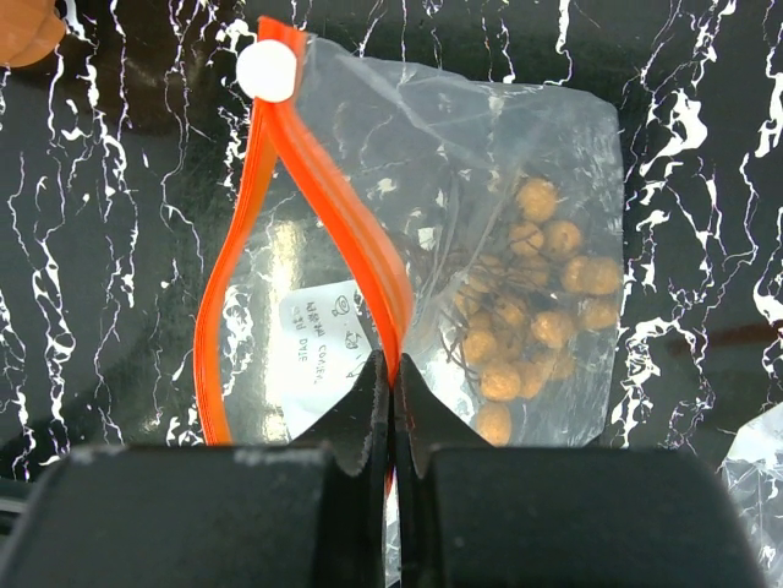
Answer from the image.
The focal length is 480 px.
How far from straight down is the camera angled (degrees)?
12°
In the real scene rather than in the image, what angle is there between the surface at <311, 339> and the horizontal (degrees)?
8°
